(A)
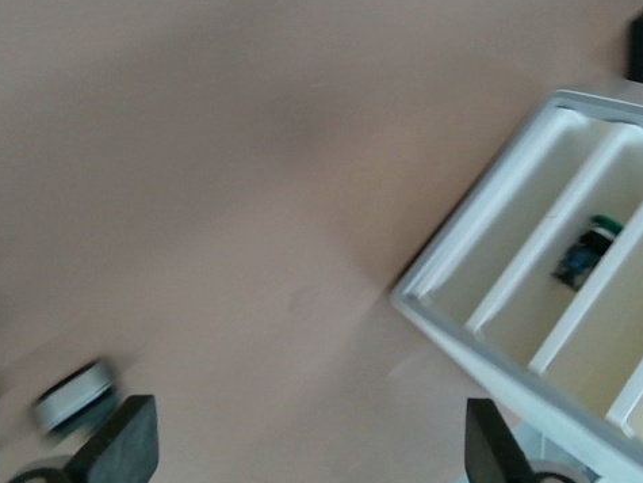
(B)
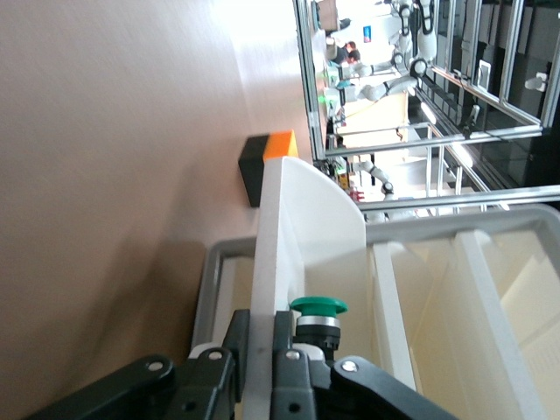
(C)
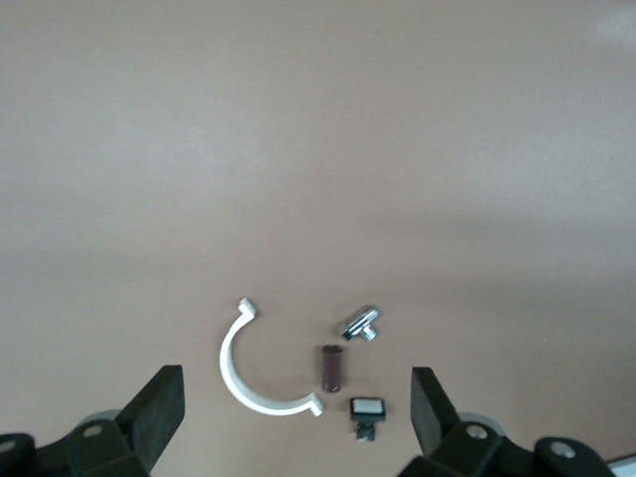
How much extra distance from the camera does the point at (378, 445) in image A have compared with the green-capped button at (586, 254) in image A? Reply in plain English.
It's 12.6 centimetres deeper.
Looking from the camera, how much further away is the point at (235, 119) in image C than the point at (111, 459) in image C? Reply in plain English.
Roughly 43.2 centimetres.
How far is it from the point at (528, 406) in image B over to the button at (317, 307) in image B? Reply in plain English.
roughly 13.7 centimetres
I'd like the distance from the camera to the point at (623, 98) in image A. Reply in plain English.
It's 63.4 centimetres away.
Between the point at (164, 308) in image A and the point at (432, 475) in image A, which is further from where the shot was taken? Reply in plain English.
The point at (432, 475) in image A, I'd say.
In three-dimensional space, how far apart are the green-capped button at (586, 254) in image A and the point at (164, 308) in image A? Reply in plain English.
The distance is about 40.4 centimetres.
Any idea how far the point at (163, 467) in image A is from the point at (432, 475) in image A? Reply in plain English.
roughly 45.3 centimetres
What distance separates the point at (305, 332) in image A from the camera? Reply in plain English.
I'd estimate 48.5 centimetres.
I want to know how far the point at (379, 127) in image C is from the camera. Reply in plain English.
Somewhere near 51.7 centimetres.
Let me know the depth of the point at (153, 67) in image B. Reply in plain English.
24.5 centimetres.
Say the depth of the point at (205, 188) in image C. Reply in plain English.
Its depth is about 53.6 centimetres.
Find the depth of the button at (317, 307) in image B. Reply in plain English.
Depth: 19.1 centimetres.
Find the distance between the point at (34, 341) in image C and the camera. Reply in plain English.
I'd say 57.6 centimetres.
